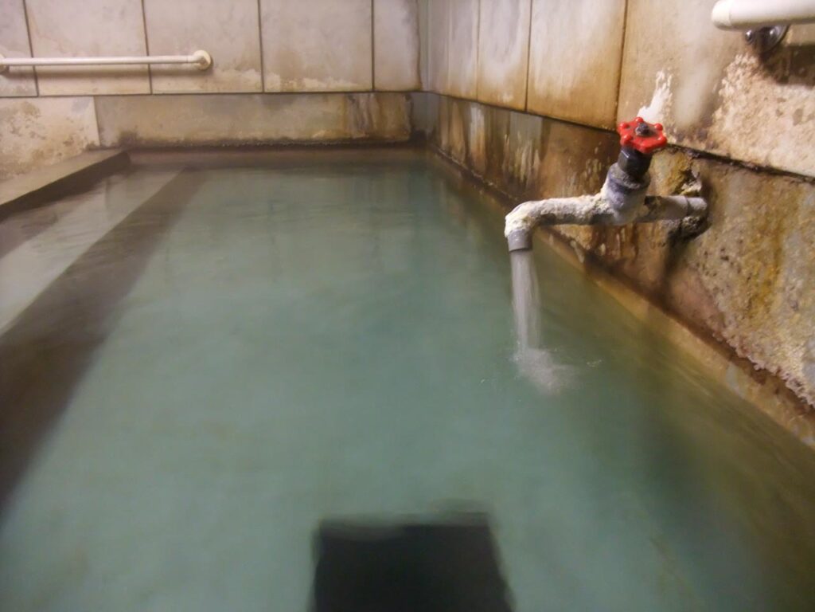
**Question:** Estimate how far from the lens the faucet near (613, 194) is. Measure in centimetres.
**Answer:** 116.2

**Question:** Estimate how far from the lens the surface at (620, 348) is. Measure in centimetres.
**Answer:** 133.5

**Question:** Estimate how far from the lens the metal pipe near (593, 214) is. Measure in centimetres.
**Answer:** 120.0

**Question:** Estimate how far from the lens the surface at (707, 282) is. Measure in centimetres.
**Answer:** 120.4

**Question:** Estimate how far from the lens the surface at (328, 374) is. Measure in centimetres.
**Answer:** 128.2

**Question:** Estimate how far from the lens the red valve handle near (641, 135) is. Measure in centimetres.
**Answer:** 110.1

